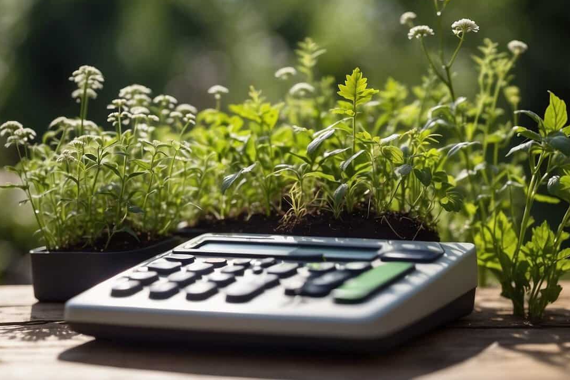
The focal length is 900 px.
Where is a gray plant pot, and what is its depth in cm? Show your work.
Location: (84, 268)
Opposite edges: (33, 281), (193, 234)
Span in the image = √((193 − 33)² + (281 − 234)²) = 167 px
True span ≈ 8.7 cm
Distance = focal length × true span / span in the image = 900 × 8.7 / 167 = 46.9 cm
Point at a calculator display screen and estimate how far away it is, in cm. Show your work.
Location: (288, 250)
Opposite edges: (198, 246), (375, 253)
Span in the image = √((375 − 198)² + (253 − 246)²) = 177 px
True span ≈ 8.0 cm
Distance = focal length × true span / span in the image = 900 × 8.0 / 177 = 40.7 cm
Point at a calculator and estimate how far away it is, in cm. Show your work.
Location: (283, 294)
Opposite edges: (65, 306), (474, 284)
Span in the image = √((474 − 65)² + (306 − 284)²) = 410 px
True span ≈ 16.4 cm
Distance = focal length × true span / span in the image = 900 × 16.4 / 410 = 36.0 cm
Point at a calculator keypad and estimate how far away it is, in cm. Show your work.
Location: (265, 277)
Opposite edges: (113, 282), (438, 255)
Span in the image = √((438 − 113)² + (282 − 255)²) = 326 px
True span ≈ 13.4 cm
Distance = focal length × true span / span in the image = 900 × 13.4 / 326 = 37.0 cm
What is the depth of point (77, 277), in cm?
46.6
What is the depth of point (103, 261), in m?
0.46
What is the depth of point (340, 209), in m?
0.46
